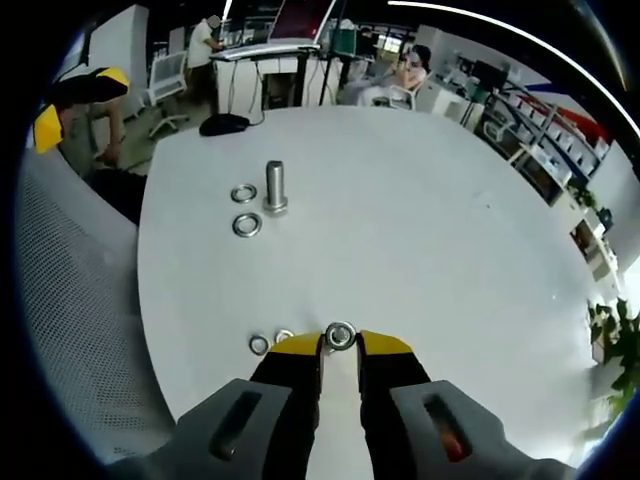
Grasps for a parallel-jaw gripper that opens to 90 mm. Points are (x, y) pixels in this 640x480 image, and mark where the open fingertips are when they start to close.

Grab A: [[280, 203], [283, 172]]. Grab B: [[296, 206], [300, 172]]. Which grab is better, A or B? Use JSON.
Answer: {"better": "A", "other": "misses"}

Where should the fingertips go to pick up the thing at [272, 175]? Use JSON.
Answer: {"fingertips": [[258, 183], [291, 194]]}

